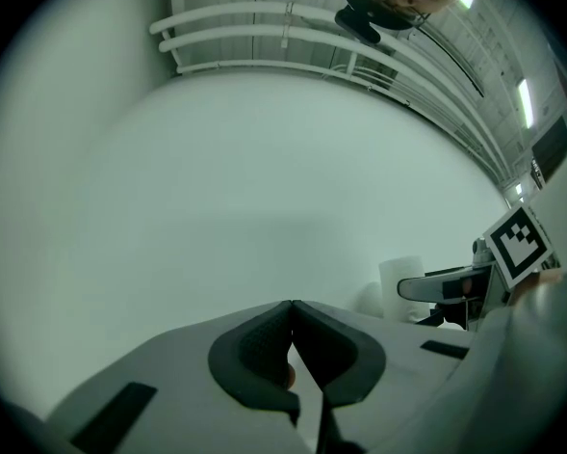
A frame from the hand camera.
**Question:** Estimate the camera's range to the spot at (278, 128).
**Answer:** The distance from the camera to the spot at (278, 128) is 39.9 cm.

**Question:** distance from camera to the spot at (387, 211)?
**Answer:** In camera coordinates, the spot at (387, 211) has a depth of 30.4 cm.

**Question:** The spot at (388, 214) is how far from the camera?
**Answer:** The camera sees the spot at (388, 214) at a depth of 30.1 cm.

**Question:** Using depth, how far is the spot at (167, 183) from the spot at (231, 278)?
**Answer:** Measured in 3D, the distance from the spot at (167, 183) to the spot at (231, 278) is 26.3 cm.

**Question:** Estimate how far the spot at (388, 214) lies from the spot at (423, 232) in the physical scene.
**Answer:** As the crow flies, the spot at (423, 232) to the spot at (388, 214) is 12.8 cm.

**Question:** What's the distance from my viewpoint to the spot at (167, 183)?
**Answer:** The camera depth at the spot at (167, 183) is 27.8 cm.

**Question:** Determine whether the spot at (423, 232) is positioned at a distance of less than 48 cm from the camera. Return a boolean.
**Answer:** True

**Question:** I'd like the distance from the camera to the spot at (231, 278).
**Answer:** The distance from the camera to the spot at (231, 278) comes out to 21.3 cm.

